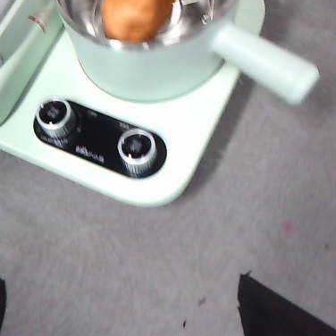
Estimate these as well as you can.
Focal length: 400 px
Query: Determine the lateral and vertical displacement of the end effector required to align it with the potato near x=137, y=7 in the tool frame.
1. 0.5 in right, then 3.7 in down 2. 0.5 in right, then 3.7 in up
Result: 2
Query: On the wrist camera, does the arm need to shift up or down to be pointed dead at the steamer near x=150, y=56?
1. up 2. down
Result: 1
Query: Could you tell me how far to the left or right the steamer near x=150, y=56 is from the fingers?
1. 0.9 in right 2. 0.9 in left
Result: 1
